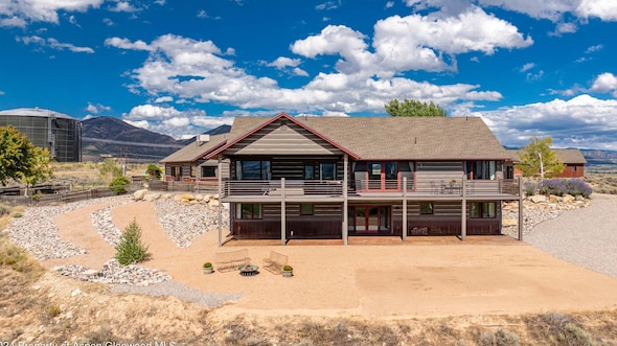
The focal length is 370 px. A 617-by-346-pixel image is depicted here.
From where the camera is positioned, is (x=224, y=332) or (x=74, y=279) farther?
(x=74, y=279)

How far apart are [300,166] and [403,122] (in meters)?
9.46

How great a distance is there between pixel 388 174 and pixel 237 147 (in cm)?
986

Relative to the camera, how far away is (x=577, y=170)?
195 ft

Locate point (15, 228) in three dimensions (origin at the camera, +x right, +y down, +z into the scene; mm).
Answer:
(-18570, 3516, 23563)

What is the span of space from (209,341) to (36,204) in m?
26.7

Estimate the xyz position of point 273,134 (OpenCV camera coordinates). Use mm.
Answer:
(-2036, -2260, 21427)

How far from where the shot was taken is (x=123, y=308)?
12751 mm

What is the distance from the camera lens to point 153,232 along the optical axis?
77.1 ft

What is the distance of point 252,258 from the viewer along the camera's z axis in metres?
18.8

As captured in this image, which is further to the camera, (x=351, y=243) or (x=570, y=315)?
(x=351, y=243)

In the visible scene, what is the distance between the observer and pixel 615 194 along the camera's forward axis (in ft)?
136

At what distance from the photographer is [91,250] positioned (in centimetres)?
1988

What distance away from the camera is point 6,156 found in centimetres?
3175

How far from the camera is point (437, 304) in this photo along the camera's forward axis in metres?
12.8

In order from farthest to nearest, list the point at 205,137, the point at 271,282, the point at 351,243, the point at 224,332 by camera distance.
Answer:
1. the point at 205,137
2. the point at 351,243
3. the point at 271,282
4. the point at 224,332

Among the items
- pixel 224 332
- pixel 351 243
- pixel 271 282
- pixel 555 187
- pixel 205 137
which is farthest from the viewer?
pixel 205 137

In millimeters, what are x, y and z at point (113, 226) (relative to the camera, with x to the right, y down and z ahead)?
(-12801, 3509, 24287)

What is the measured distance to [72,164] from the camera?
76.2m

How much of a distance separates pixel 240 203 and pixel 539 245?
1798 cm

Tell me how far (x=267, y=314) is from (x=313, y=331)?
5.93ft

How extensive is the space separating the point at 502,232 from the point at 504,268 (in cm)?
892

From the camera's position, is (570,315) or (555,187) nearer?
(570,315)
